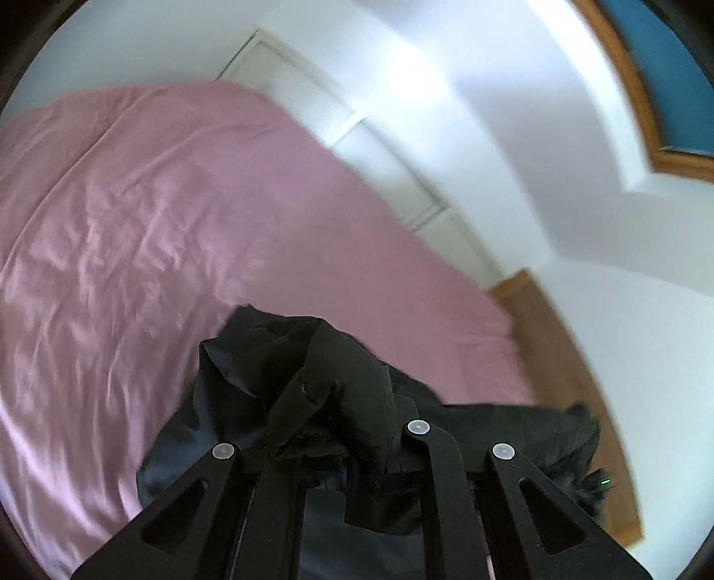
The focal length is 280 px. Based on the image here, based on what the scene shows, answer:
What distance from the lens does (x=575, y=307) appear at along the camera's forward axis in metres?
1.31

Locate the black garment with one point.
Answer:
[313, 383]

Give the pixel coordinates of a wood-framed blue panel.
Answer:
[669,89]

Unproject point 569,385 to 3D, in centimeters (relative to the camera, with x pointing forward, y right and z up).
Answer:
(106.6, 106.1, -42.0)

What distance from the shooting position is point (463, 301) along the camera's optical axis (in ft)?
4.04

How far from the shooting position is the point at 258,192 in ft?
1.92

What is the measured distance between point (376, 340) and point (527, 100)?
1284mm

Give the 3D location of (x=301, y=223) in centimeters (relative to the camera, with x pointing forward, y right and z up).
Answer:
(65.6, -15.1, 20.0)

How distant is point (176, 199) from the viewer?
0.37m

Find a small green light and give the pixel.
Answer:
(606, 481)

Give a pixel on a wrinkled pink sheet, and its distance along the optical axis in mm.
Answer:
(133, 223), 286 mm

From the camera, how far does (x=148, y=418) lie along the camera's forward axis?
0.617 ft

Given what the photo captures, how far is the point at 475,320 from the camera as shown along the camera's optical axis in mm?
1203

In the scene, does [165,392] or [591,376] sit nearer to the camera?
[165,392]

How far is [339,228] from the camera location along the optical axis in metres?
0.80

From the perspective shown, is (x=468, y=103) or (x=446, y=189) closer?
(x=468, y=103)

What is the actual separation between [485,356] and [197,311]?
3.599ft

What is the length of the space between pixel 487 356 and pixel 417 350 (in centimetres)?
51.5

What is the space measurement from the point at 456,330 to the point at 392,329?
47.2cm

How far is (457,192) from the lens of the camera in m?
1.43

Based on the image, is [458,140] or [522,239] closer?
[458,140]
